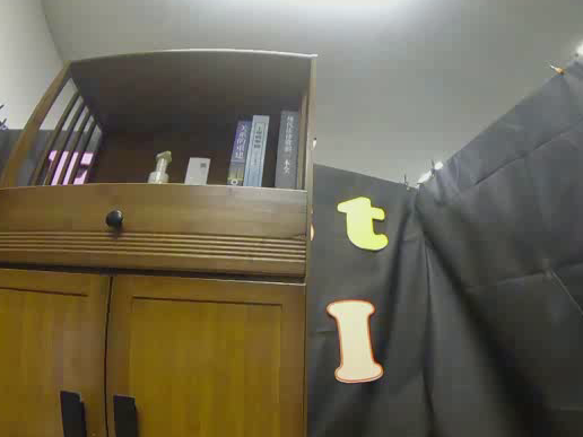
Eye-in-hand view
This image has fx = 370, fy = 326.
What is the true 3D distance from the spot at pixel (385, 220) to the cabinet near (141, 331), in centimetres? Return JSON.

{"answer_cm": 119.3}

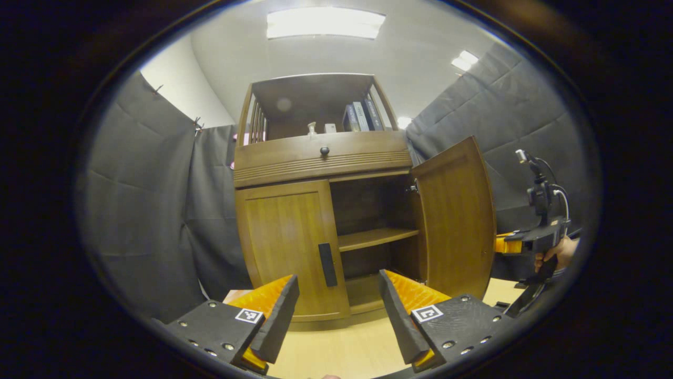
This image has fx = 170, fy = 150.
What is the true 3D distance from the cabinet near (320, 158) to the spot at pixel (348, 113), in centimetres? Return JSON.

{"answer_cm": 41.0}

